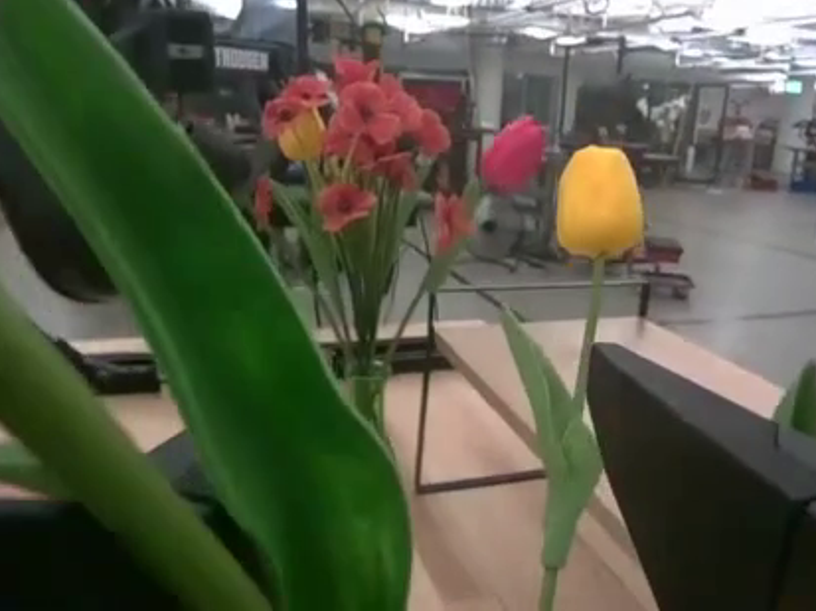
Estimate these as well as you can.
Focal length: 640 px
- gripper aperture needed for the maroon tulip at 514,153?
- Somewhere near 0.048 meters.
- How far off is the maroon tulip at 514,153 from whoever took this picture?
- 0.394 meters.
